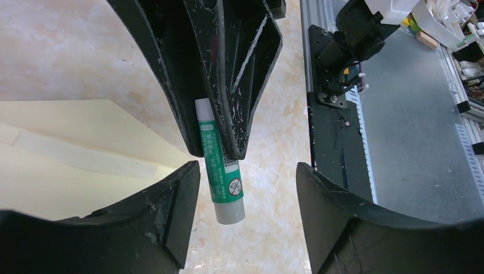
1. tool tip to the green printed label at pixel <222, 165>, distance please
The green printed label at pixel <222, 165> is 1.9 cm away.
